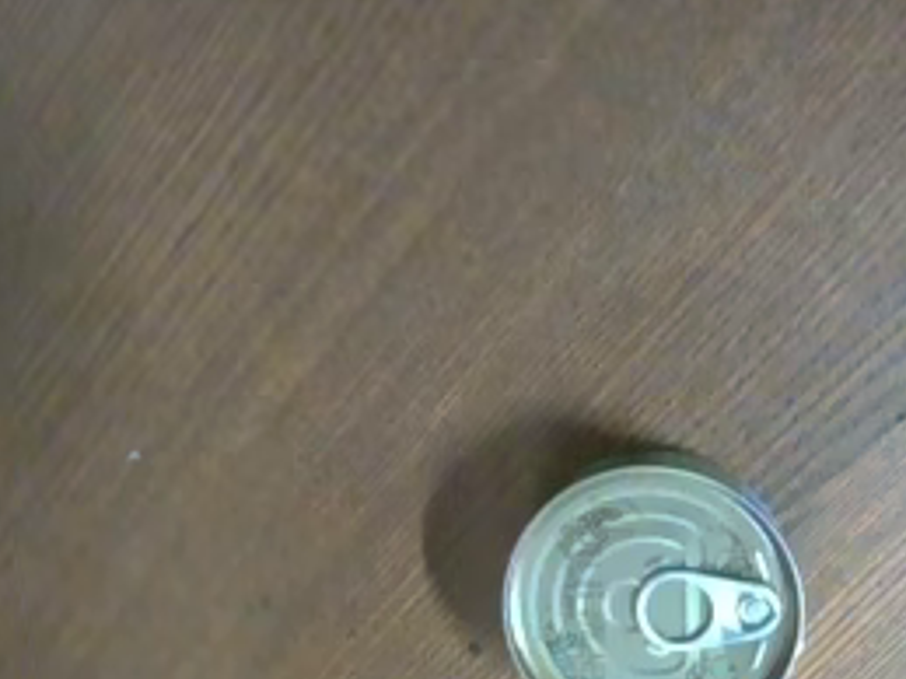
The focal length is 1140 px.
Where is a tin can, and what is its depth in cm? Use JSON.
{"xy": [652, 593], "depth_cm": 29.0}
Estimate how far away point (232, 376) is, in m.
0.336
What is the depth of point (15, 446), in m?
0.354
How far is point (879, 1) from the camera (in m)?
0.285
